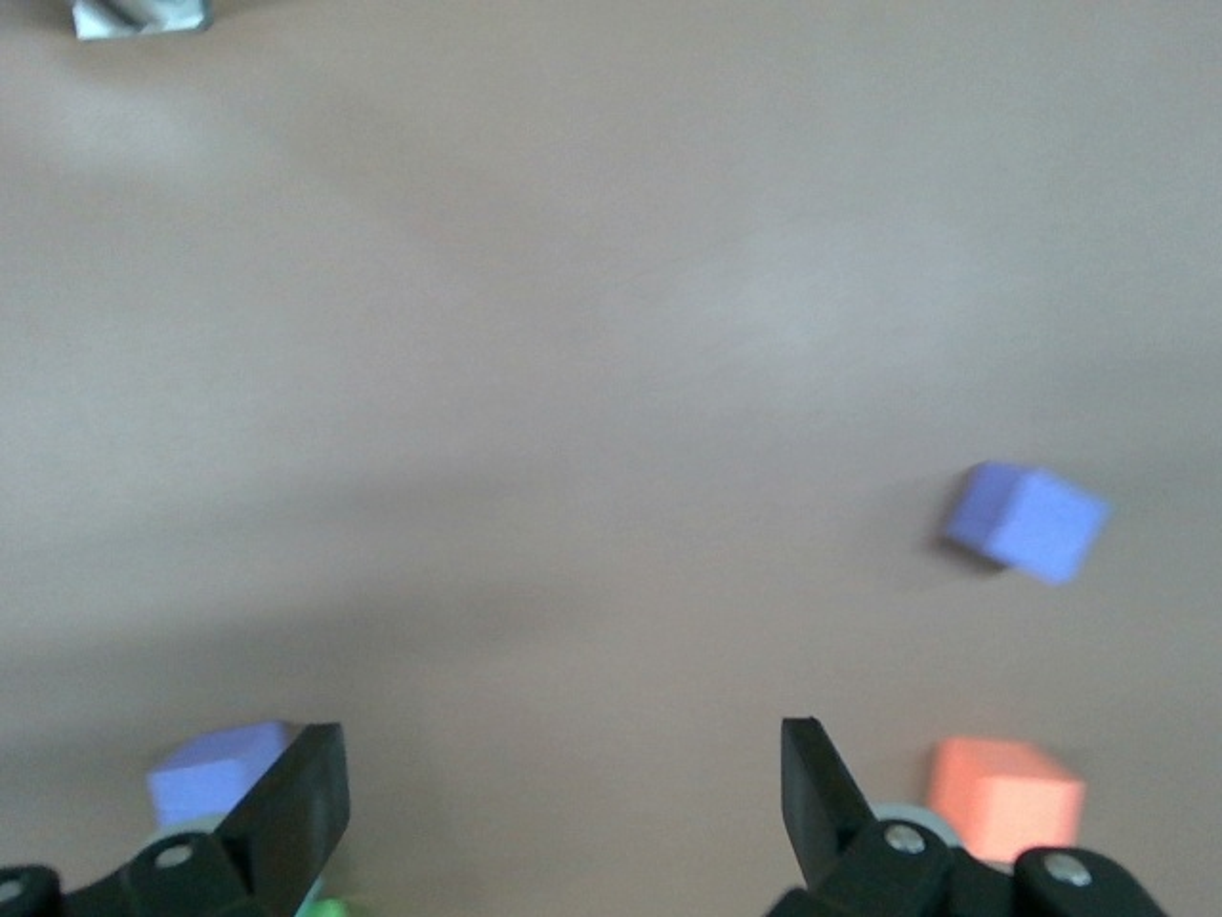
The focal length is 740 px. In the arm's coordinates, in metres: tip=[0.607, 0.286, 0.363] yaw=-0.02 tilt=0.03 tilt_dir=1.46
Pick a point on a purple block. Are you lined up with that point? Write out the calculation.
Purple block: at (210, 772)
Spot straight below the gripper: (594, 504)
Offset right in the picture ≈ -0.251 m
Offset up in the picture ≈ -0.164 m
Picture right, in the arm's axes = (cos(yaw), sin(yaw)) = (cos(-0.02), sin(-0.02)) = (1.000, -0.020)
Picture up, in the arm's axes = (-sin(yaw), cos(yaw)) = (0.020, 1.000)
Move = offset right × picture right + offset up × picture up = -0.251 × (1.000, -0.020) + (-0.164) × (0.020, 1.000) = (-0.254, -0.159) m
Target = tip + move = (0.607, 0.286) + (-0.254, -0.159) = (0.353, 0.127) m
Distance to move = √((-0.254)² + (-0.159)²) = 0.300 m
Lined up (within 0.02 m)? 0.300 ≥ 0.02, so no
